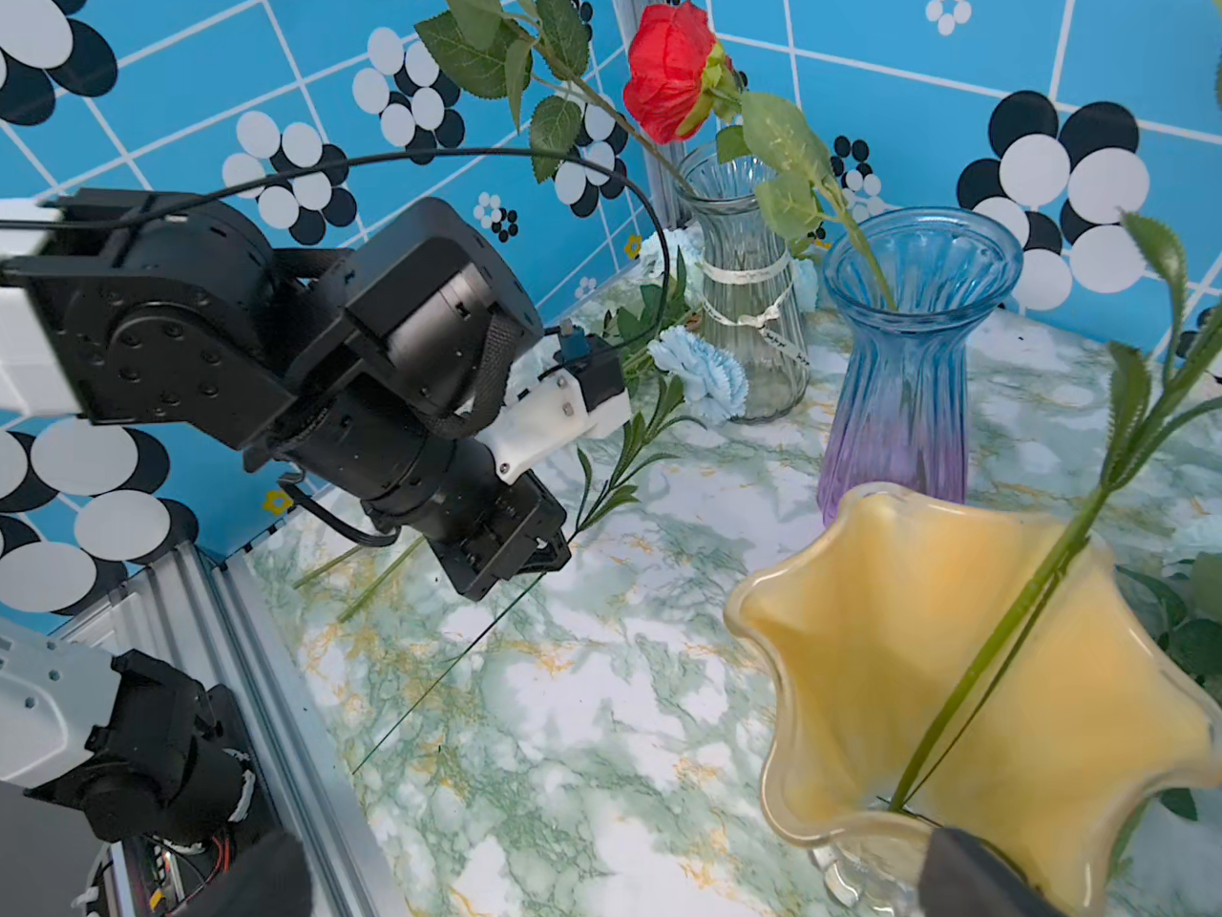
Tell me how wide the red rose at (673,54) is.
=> A grasp on the red rose at (673,54) requires a jaw opening of about 5.5 centimetres.
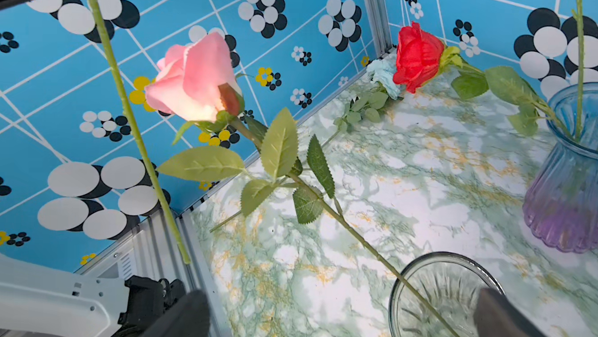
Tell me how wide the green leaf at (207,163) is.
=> A grasp on the green leaf at (207,163) requires a jaw opening of about 2.6 centimetres.
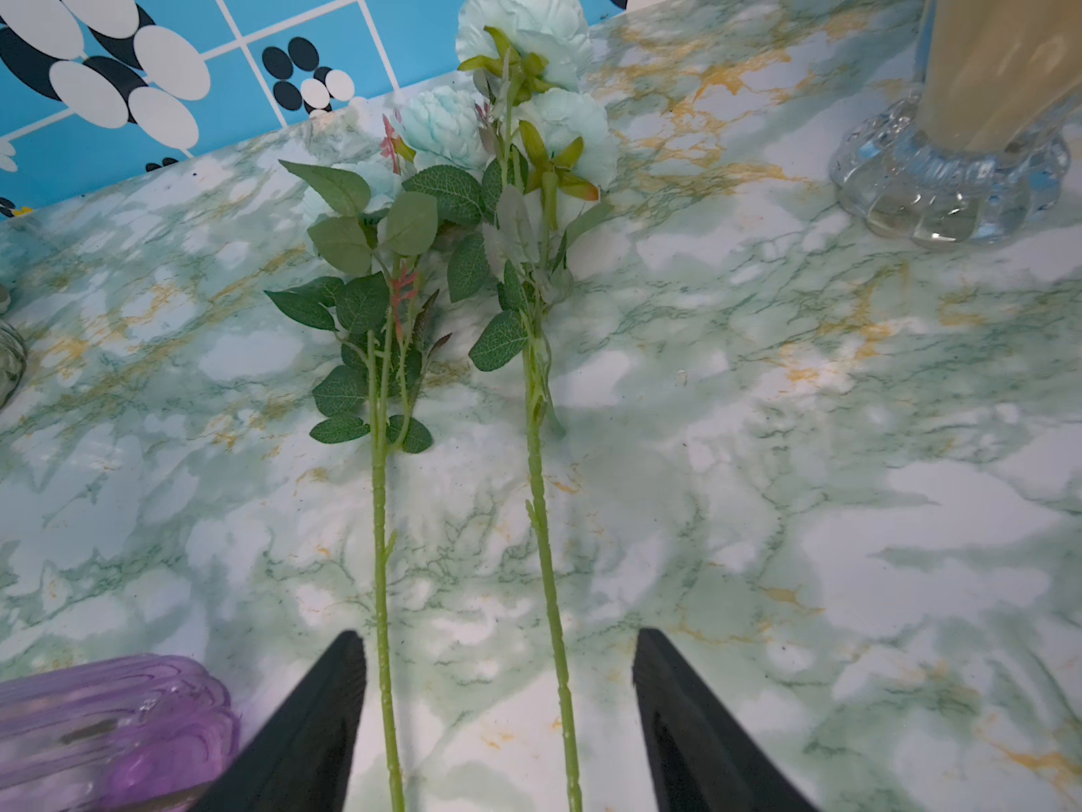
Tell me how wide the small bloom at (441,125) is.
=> A grasp on the small bloom at (441,125) requires a jaw opening of about 4.6 centimetres.
